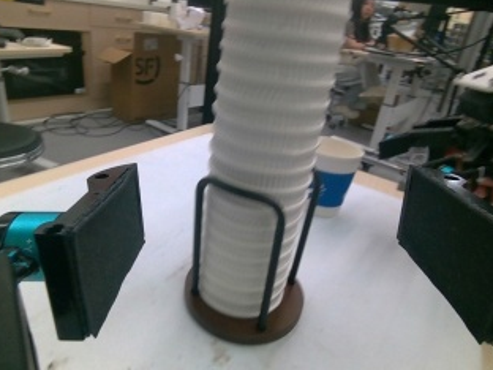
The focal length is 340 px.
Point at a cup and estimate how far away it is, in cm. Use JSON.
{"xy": [343, 162], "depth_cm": 42.3}
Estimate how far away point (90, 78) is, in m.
2.676
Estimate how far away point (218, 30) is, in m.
1.406
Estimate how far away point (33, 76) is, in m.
2.366
